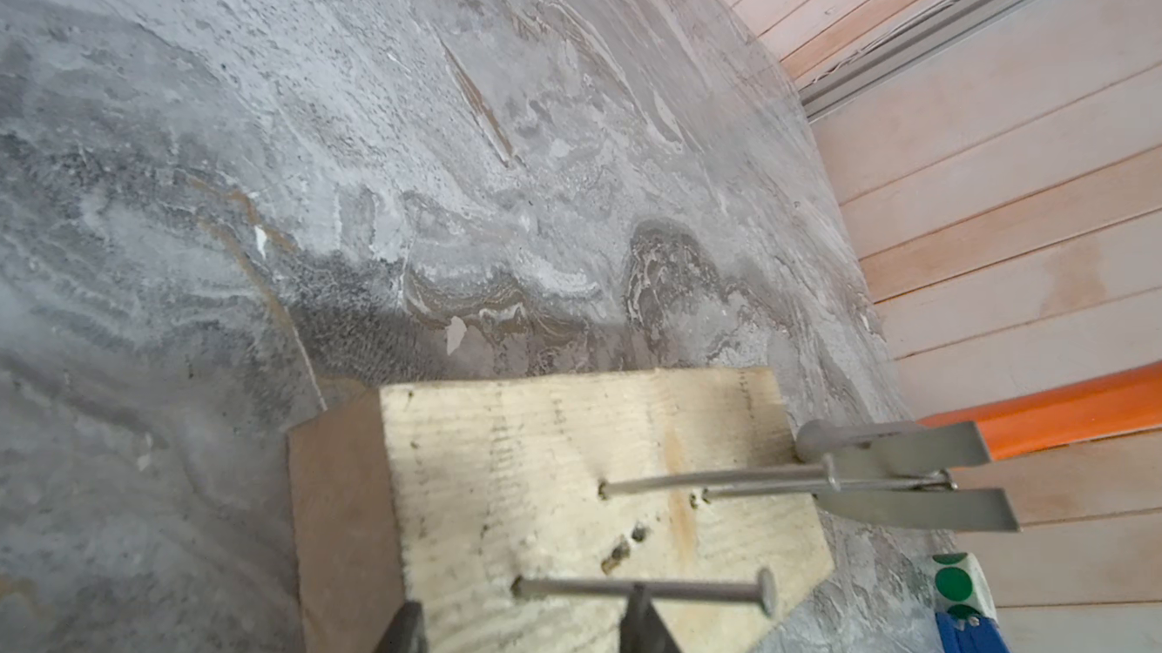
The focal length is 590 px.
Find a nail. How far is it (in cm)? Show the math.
Position in the image: (757, 591)
Edges: (513, 592), (775, 592)
Size in pixels = 775 − 513 = 262 px
Real size ≈ 4.8 cm
Depth = focal length × real size ÷ size in pixels = 590 × 4.8 ÷ 262 = 10.8 cm
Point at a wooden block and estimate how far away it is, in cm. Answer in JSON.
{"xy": [443, 479], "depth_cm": 11.1}
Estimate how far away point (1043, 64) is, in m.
0.608
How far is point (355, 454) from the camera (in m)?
0.112
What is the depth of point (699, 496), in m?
0.173
